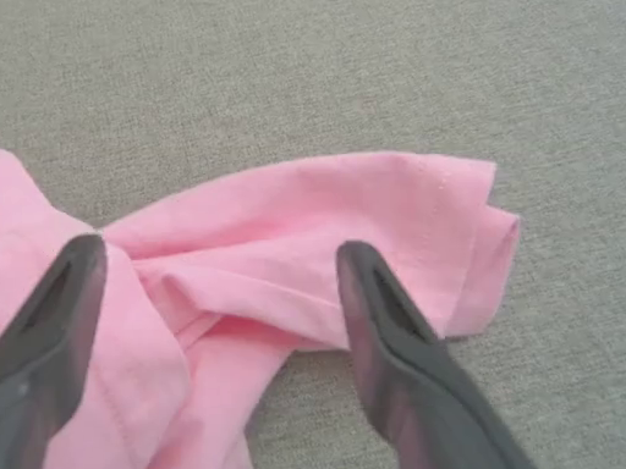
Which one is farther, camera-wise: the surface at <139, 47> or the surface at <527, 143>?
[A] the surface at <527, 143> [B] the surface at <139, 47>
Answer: B
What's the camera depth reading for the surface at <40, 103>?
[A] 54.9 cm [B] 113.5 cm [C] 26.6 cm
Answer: C
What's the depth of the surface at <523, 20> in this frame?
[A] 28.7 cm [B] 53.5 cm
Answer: A
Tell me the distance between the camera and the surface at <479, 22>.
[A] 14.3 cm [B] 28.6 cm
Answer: B
